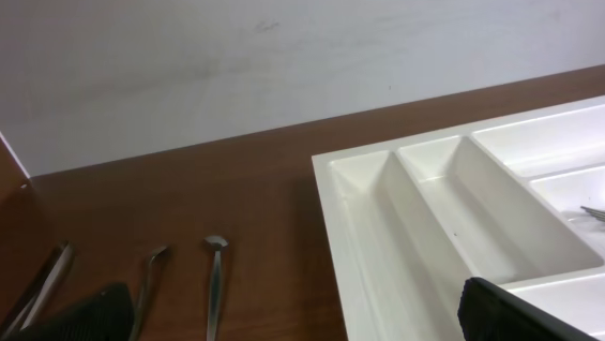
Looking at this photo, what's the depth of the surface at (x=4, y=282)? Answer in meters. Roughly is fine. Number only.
0.40
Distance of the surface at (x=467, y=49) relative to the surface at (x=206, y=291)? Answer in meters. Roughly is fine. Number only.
0.54
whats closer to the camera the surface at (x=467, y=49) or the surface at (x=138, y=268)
surface at (x=138, y=268)
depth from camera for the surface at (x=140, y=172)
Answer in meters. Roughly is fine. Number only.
0.58
